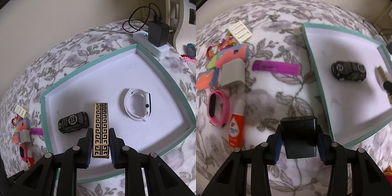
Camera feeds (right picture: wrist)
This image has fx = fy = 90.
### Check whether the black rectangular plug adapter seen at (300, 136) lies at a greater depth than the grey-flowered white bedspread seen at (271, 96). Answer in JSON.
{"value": false}

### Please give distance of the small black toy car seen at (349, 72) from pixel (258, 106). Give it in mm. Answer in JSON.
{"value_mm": 156}

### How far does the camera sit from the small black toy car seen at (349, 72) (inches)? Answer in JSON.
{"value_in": 5.1}

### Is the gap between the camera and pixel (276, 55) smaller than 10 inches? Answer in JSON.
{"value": true}

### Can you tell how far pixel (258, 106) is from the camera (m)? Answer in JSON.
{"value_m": 0.136}

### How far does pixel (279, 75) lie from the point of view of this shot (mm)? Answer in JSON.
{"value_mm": 148}

